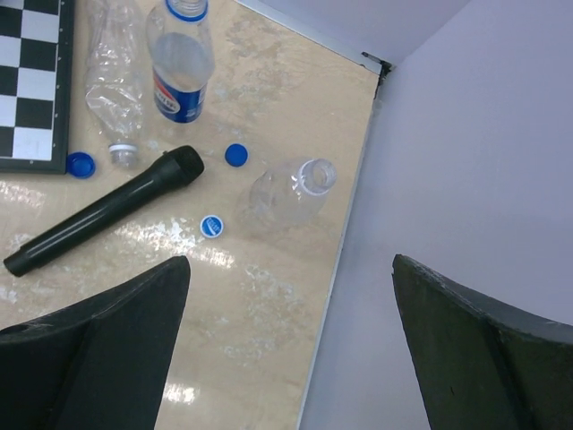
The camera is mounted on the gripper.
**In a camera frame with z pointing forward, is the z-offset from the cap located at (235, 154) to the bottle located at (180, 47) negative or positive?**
negative

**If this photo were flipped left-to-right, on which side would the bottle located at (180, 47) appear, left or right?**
right

